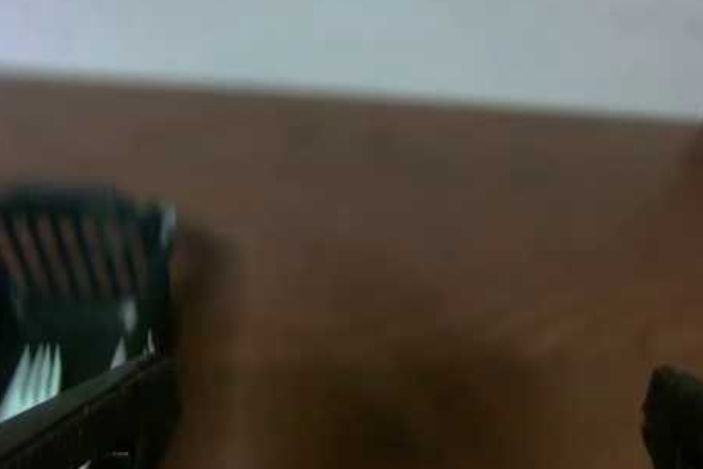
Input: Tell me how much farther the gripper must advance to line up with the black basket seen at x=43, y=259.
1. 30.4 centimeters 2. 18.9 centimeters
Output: 2
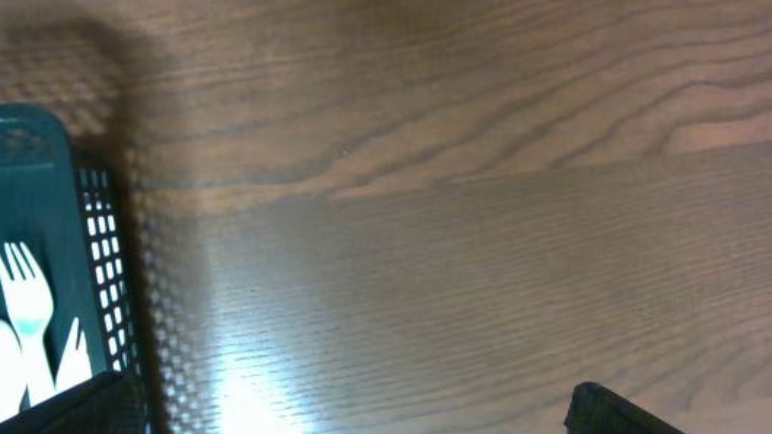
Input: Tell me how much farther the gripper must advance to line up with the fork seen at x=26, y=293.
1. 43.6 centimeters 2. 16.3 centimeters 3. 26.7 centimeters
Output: 2
